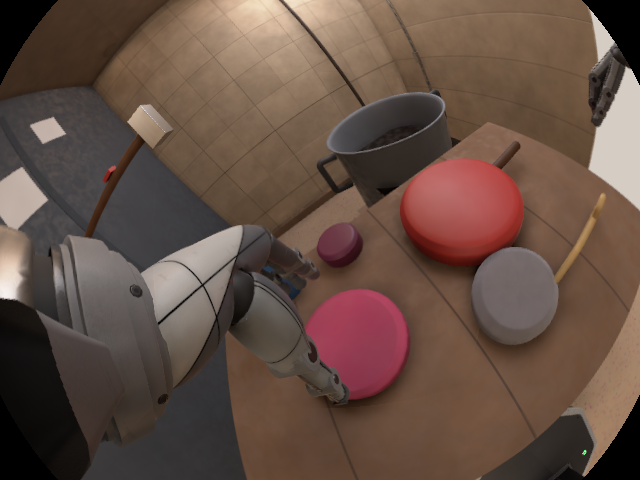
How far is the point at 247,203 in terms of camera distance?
1.898 metres

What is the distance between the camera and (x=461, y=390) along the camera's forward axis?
0.195 metres

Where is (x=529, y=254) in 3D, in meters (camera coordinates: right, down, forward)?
(0.310, 0.021, 0.208)

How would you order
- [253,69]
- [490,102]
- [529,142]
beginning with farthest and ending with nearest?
[253,69] → [490,102] → [529,142]

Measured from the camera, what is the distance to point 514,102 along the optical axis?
703mm

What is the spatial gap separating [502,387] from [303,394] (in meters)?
0.321

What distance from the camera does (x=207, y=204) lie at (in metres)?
1.770

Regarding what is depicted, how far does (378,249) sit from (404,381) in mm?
256

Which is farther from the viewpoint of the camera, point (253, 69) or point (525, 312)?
point (253, 69)

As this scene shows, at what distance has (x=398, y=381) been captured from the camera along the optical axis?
0.254 meters

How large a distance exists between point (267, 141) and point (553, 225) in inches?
71.93

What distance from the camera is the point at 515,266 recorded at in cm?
21.6

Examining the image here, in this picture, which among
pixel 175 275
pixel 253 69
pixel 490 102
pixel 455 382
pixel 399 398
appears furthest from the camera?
pixel 253 69

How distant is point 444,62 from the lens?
3.168 feet

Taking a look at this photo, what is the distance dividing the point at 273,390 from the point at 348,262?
307mm

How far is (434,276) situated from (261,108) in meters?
1.705

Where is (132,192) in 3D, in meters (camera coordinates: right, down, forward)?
(-1.154, -0.292, 0.939)

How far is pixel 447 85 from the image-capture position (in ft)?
3.707

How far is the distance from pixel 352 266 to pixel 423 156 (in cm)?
68.9

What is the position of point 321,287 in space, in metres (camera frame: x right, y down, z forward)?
(0.003, 0.100, 0.443)

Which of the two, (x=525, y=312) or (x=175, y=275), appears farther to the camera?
(x=525, y=312)

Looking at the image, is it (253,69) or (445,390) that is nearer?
(445,390)

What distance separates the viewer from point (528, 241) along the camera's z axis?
24.3 centimetres
